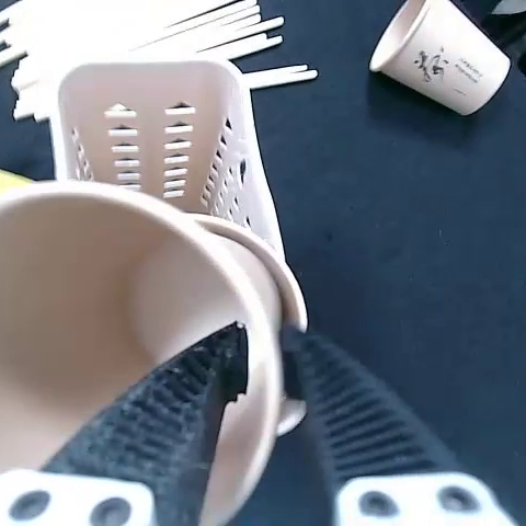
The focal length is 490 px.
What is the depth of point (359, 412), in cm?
9.7
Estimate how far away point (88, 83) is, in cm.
19.4
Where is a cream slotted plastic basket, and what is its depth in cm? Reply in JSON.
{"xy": [149, 104], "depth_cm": 21.5}
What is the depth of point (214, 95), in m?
0.218
